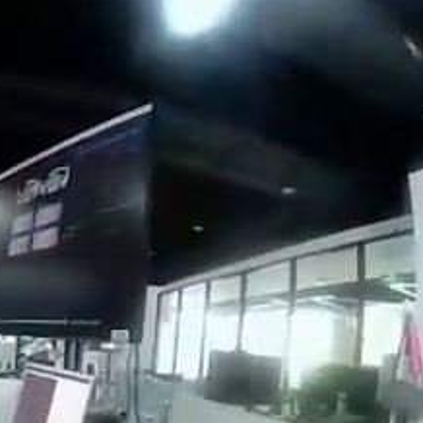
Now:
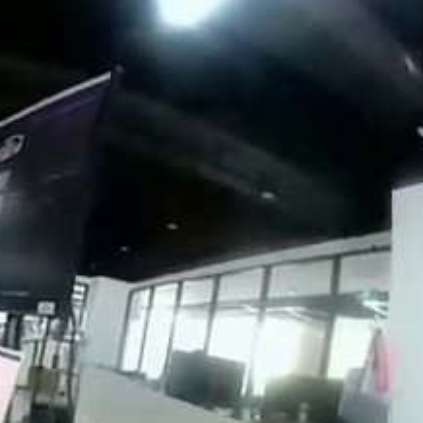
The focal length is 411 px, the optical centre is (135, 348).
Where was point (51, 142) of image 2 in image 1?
[101, 174]
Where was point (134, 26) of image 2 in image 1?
[145, 37]
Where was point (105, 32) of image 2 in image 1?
[116, 46]
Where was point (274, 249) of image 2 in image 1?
[298, 241]
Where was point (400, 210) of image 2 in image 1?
[418, 193]
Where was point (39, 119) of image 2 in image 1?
[83, 150]
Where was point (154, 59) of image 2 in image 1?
[166, 67]
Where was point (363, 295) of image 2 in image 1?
[390, 279]
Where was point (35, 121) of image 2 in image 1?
[79, 152]
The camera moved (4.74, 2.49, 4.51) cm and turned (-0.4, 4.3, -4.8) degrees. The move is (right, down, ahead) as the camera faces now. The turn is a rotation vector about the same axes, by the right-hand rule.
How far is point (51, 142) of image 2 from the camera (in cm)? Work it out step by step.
Same point in image 1: (101, 174)
Lens distortion: too large to triangulate
Depth by eye: about 52.7 cm
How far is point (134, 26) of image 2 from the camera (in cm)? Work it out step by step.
Same point in image 1: (145, 37)
Lens distortion: too large to triangulate
Depth by eye: about 165.3 cm
